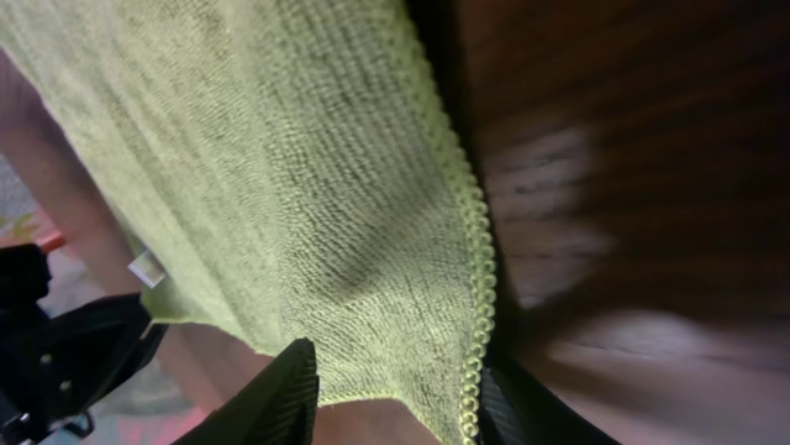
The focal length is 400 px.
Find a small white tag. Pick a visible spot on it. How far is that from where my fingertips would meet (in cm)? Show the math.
Where the fingertips would meet: pixel (390, 368), depth ~ 9.5 cm
Small white tag: pixel (146, 267), depth ~ 25.8 cm
Forward = object depth - fingertip depth = 25.8 - 9.5 = 16.3 cm
Right of the fingertips ~ -15.9 cm
Down from the fingertips ~ -0.4 cm
Distance = sqrt(forward**2 + right**2 + down**2) = sqrt(16.3**2 + (-15.9)**2 + (-0.4)**2) = 22.8 cm
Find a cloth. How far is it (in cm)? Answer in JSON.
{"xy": [248, 113], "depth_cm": 10.2}
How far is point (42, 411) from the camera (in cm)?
24.8
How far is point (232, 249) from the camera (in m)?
0.16
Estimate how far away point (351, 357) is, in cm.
12.6
